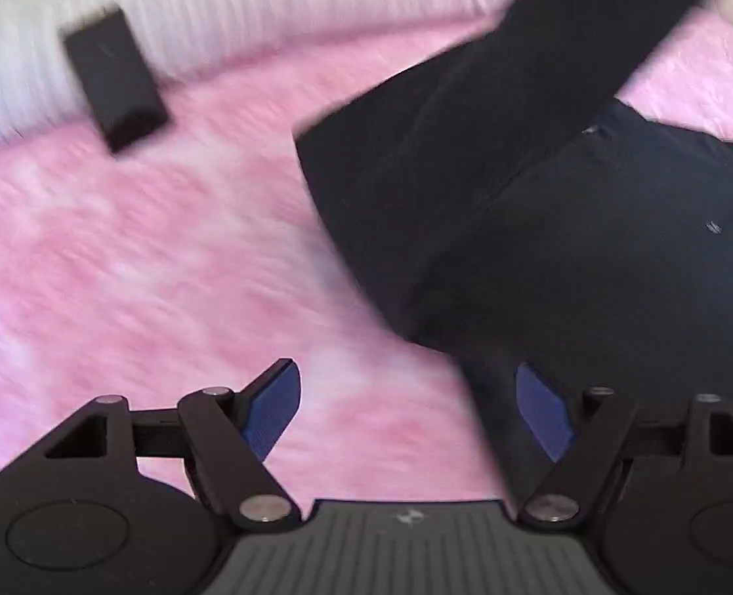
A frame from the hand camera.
Q: the depth at the spot at pixel (x=657, y=201) in centimetres? Return JSON.
A: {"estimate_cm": 41}
Q: What's the straight distance from the spot at pixel (x=262, y=512) over to the spot at pixel (x=657, y=201) in centimetres? Return JSON.
A: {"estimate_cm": 47}
Q: Between the spot at pixel (x=78, y=267) and the spot at pixel (x=184, y=582), which is further from where the shot was taken? Return JSON.
A: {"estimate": "spot at pixel (x=78, y=267)"}
Q: Is the spot at pixel (x=91, y=318) less than 70 cm away from where the picture was taken? Return JSON.
A: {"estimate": true}
Q: Need depth of the spot at pixel (x=593, y=170) from the camera. In centimetres, please. Return JSON.
A: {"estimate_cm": 43}
